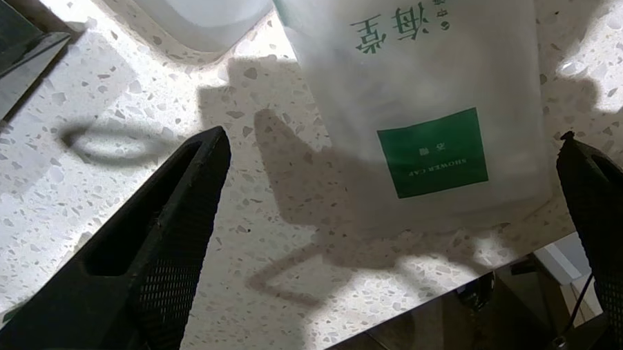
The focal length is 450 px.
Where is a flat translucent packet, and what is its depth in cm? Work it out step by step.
Position in the image: (426, 89)
Opposite edges: (323, 121), (537, 56)
Apparent size = sqrt((537 - 323)^2 + (121 - 56)^2) = 224 px
Actual size ≈ 6.4 cm
Distance = focal length * actual size / apparent size = 450 * 6.4 / 224 = 12.9 cm
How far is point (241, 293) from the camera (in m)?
0.204
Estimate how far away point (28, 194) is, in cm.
18.1
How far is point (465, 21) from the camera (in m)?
0.116
